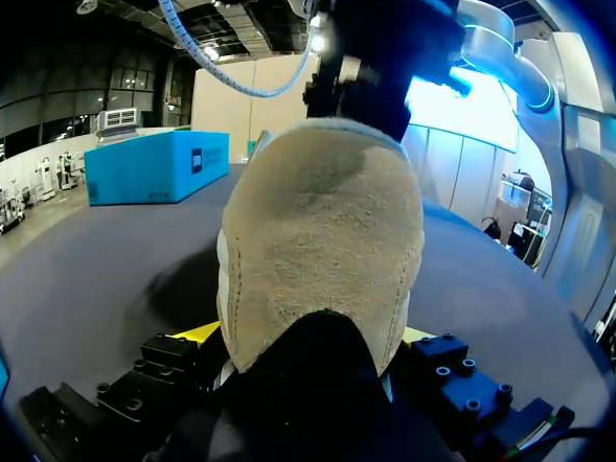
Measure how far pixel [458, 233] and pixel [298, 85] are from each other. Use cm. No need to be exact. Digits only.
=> 227
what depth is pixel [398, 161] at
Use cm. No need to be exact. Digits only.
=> 6
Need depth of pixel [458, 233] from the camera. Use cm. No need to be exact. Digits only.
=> 35
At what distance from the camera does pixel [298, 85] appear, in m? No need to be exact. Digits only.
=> 1.97
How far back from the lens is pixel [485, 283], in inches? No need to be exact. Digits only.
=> 8
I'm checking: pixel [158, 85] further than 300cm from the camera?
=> Yes
